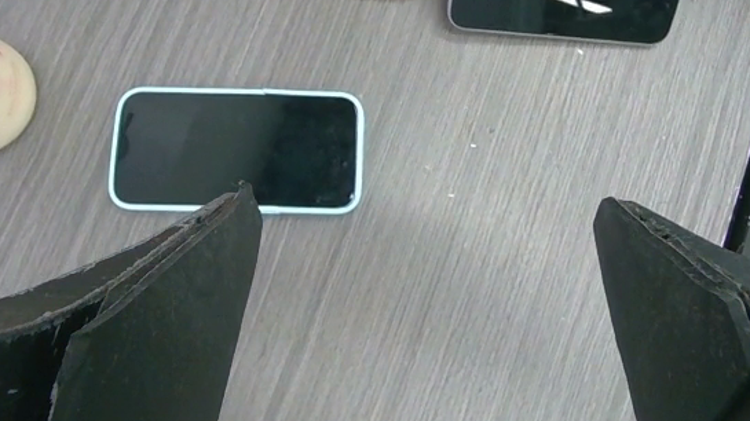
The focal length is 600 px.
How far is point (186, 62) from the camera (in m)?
0.381
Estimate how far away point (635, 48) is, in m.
0.396
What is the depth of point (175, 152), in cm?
36.1
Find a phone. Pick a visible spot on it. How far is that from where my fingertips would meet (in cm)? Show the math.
Where the fingertips would meet: pixel (430, 208), depth: about 14.9 cm
Phone: pixel (205, 139), depth: about 36.4 cm
Ahead = object depth - fingertip depth = 36.4 - 14.9 = 21.5 cm
Right of the fingertips: about -14.2 cm
Down from the fingertips: about -1.5 cm
Straight-line distance = sqrt(ahead^2 + right^2 + down^2) = sqrt(21.5^2 + (-14.2)^2 + (-1.5)^2) = 25.8 cm
